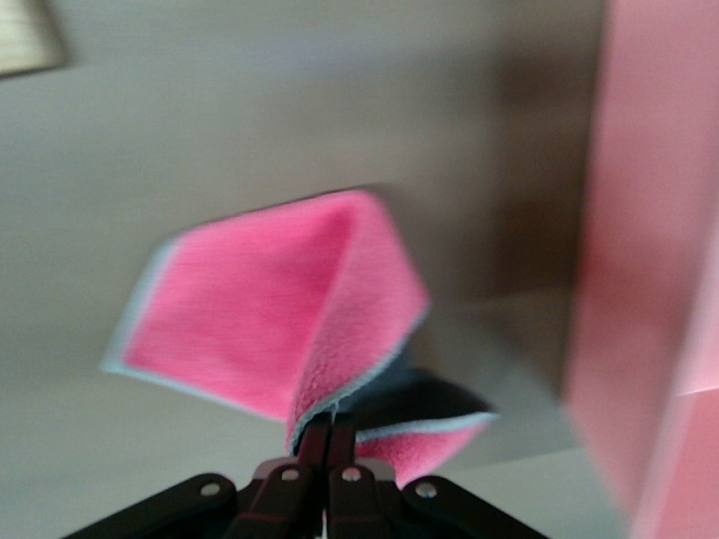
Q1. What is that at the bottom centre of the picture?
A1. It is a black gripper.

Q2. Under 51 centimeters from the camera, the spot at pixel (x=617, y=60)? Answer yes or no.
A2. yes

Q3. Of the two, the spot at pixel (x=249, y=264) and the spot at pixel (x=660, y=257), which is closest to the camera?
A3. spot at pixel (x=660, y=257)

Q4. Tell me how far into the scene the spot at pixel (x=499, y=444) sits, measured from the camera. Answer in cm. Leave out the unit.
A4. 34.2

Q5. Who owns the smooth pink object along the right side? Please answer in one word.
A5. Unknown

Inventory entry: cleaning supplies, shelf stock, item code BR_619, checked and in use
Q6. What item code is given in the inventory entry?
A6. BR_619

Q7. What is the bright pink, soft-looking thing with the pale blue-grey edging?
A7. A folded cloth

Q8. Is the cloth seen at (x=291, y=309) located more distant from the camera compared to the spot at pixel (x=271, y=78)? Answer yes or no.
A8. yes

